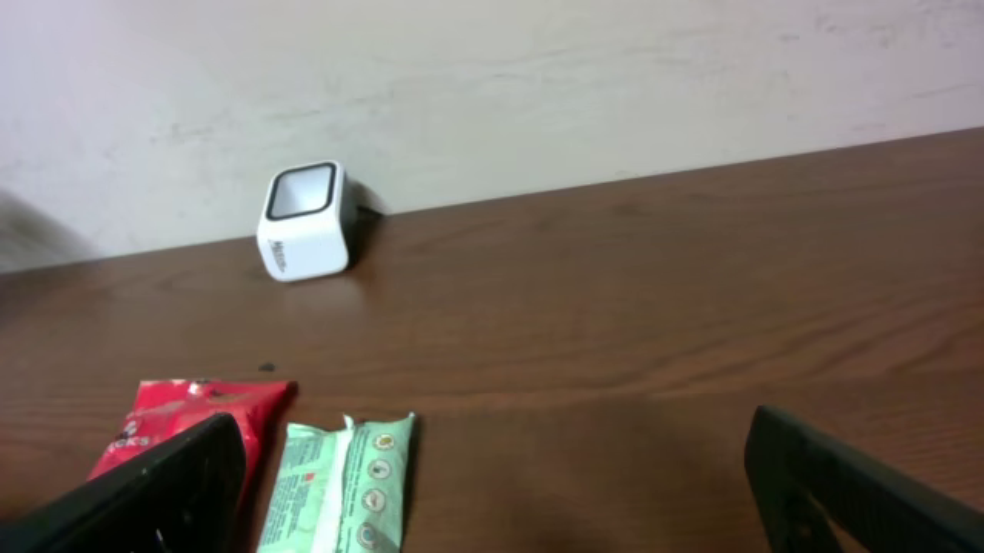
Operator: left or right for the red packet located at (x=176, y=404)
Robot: left
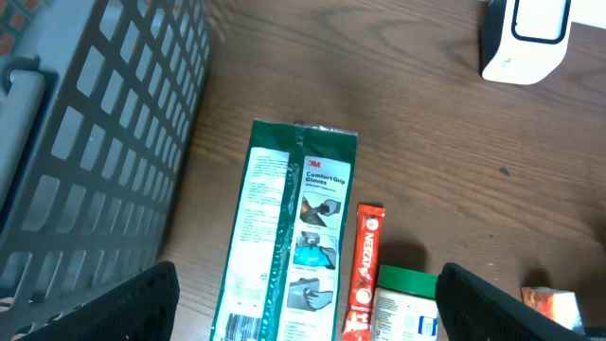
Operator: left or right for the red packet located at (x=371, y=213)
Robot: right
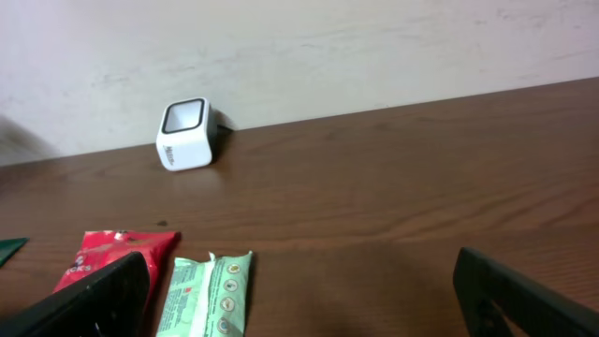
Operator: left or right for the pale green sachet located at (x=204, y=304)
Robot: left
